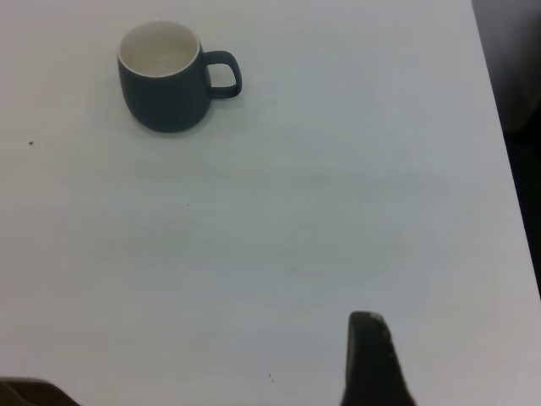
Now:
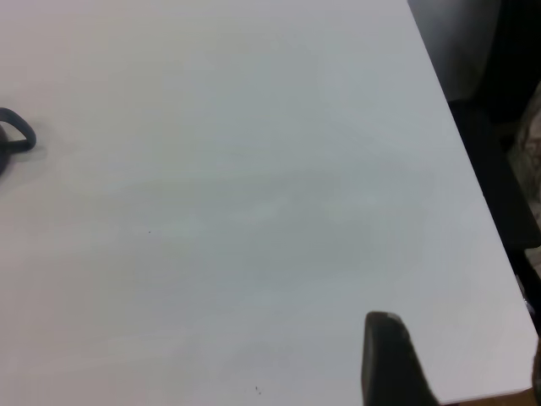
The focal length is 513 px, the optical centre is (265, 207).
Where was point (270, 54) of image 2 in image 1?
[331, 49]
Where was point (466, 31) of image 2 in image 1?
[524, 63]
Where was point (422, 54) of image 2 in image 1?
[482, 75]
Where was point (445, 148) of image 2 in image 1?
[491, 171]
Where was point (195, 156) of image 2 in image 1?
[242, 135]
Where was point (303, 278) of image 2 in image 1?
[329, 273]
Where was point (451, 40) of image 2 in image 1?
[508, 69]
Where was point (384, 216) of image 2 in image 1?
[419, 227]
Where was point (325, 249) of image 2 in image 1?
[355, 248]
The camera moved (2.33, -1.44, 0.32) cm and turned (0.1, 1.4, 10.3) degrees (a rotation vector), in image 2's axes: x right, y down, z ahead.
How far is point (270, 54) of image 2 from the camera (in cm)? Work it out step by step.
In image 1: (331, 49)
Lens distortion: small
Without the rotation = (331, 49) rotated by (-0.1, -1.4, -10.3) degrees = (289, 42)
Shift in x = 289 - 270 = 19 px
Pixels from centre = 289 - 265 = 24 px
Depth = (focal length * move right - pixels from centre * move ahead) / shift = (513 * 2.33 - 24 * 0.32) / 19 = (1195.29 - 7.68) / 19 = 1187.61 / 19 = 62.5 cm
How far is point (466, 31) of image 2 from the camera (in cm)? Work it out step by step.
In image 1: (524, 63)
Lens distortion: small
Without the rotation = (524, 63) rotated by (-0.1, -1.4, -10.3) degrees = (479, 23)
Shift in x = 479 - 466 = 13 px
Pixels from centre = 479 - 265 = 214 px
Depth = (focal length * move right - pixels from centre * move ahead) / shift = (513 * 2.33 - 214 * 0.32) / 13 = (1195.29 - 68.48) / 13 = 1126.81 / 13 = 86.7 cm
